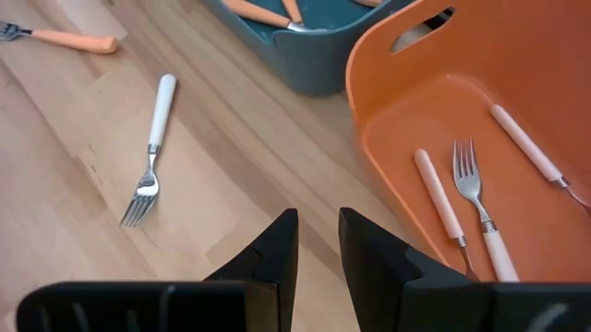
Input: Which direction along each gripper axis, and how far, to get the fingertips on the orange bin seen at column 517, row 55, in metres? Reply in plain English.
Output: The TCP reaches the orange bin seen at column 517, row 55 after a tool-frame translation of 0.187m right, 0.055m up and 0.184m forward.
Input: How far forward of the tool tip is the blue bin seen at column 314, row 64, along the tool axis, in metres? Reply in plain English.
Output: The blue bin seen at column 314, row 64 lies ahead of the gripper tips, along the gripper axis, by 0.163m.
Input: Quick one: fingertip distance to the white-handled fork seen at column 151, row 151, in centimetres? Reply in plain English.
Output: The white-handled fork seen at column 151, row 151 sits 25.7cm from the gripper's fingertips.
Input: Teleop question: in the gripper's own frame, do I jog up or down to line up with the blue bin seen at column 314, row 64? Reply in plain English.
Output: To aim directly at the blue bin seen at column 314, row 64, the end effector must shift, in its own frame, up.
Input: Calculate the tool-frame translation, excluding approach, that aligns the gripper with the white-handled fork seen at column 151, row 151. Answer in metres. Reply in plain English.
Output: The sideways and vertical offset from the gripper's axis to the white-handled fork seen at column 151, row 151 is 0.157m left and 0.039m down.
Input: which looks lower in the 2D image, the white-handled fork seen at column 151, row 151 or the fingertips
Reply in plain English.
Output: The fingertips are lower in the 2D image.
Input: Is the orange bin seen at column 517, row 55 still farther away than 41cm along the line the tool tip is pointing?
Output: No
